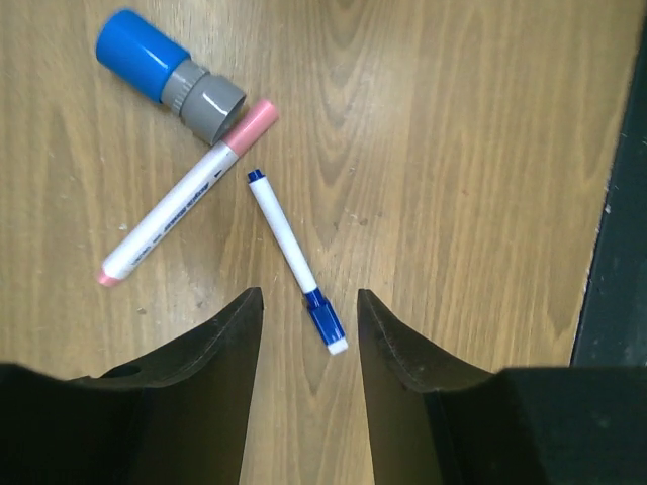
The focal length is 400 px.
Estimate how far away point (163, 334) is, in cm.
21.5
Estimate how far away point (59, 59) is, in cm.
18.2
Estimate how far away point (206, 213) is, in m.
0.209
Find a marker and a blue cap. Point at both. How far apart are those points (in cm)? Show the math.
Marker: pixel (319, 308), depth ~ 22.0 cm
Blue cap: pixel (133, 50), depth ~ 16.5 cm
Gap in the image plane ~ 14.0 cm
Depth gap = 22.0 - 16.5 = 5.5 cm
Distance = sqrt(gap in the image plane**2 + depth gap**2) = sqrt(14.0**2 + 5.5**2) = 15.0 cm
